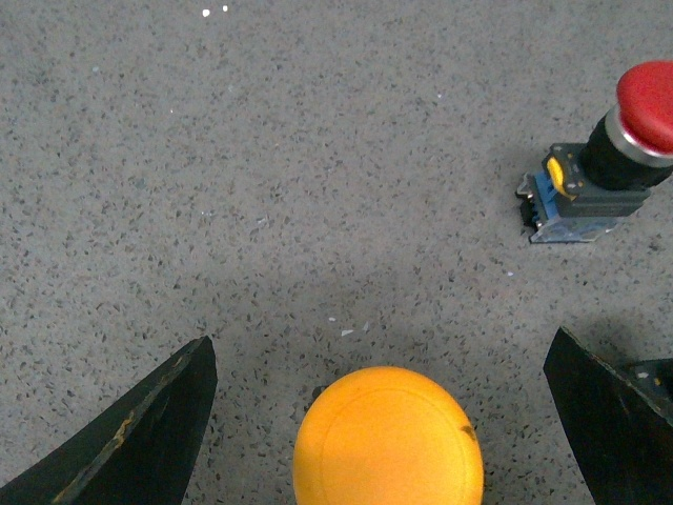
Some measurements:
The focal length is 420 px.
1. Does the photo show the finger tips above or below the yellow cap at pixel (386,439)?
above
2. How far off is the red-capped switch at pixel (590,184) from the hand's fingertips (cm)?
approx. 11.9 centimeters
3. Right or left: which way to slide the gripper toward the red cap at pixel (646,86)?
right
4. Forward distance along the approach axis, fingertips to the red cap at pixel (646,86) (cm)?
approx. 6.9 centimeters
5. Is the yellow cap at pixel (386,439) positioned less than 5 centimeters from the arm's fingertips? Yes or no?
yes
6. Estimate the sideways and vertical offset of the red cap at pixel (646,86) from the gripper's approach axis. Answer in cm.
right by 9.3 centimeters and up by 4.7 centimeters
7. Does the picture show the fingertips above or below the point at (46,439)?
above
